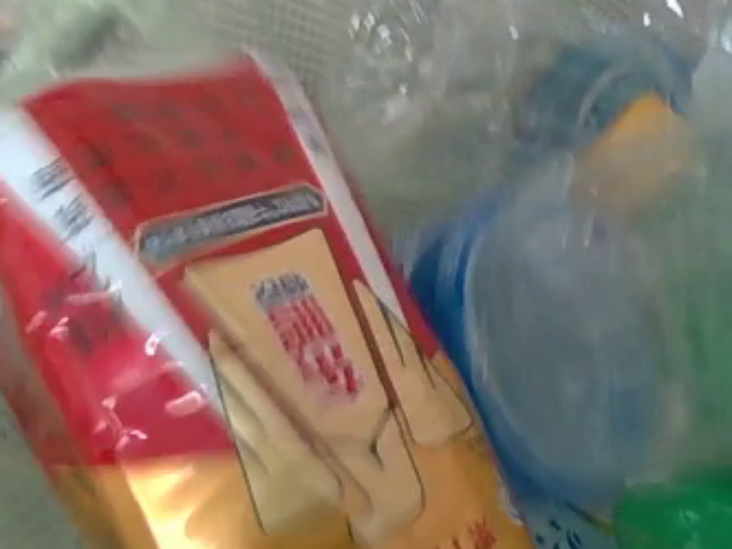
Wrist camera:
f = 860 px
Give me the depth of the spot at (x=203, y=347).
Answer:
11.4 centimetres
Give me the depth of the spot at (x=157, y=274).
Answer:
11.5 centimetres
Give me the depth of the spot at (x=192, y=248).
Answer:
11.8 centimetres
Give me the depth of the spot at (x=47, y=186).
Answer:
12.0 centimetres
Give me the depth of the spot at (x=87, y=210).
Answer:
11.8 centimetres
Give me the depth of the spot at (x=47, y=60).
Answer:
17.9 centimetres
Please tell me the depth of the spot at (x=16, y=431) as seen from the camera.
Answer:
14.8 centimetres
